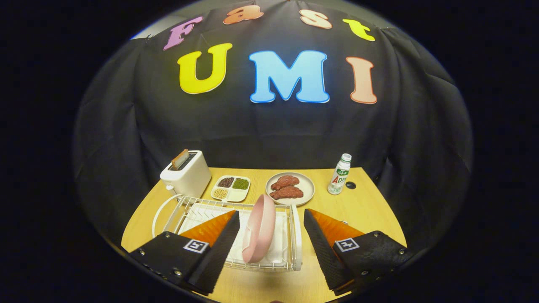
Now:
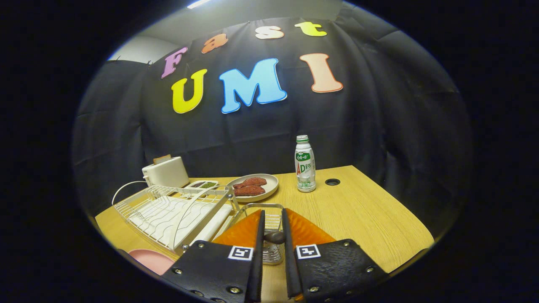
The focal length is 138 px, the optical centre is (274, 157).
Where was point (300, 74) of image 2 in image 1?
[342, 77]
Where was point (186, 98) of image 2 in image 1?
[200, 76]
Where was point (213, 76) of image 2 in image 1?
[240, 54]
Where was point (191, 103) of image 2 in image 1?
[208, 84]
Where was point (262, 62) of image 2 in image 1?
[308, 53]
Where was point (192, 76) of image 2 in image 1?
[209, 50]
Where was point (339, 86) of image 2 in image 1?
[374, 99]
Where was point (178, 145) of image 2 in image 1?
[189, 132]
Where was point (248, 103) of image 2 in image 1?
[286, 97]
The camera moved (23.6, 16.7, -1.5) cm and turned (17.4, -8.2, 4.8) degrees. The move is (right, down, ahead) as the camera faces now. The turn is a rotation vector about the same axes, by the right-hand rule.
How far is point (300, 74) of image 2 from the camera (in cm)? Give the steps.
Match in image 1: (342, 77)
Lens distortion: too large to triangulate
Depth by eye ≈ 54.9 cm
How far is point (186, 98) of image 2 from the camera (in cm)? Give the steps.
Match in image 1: (200, 76)
Lens distortion: too large to triangulate
Depth by eye ≈ 64.6 cm
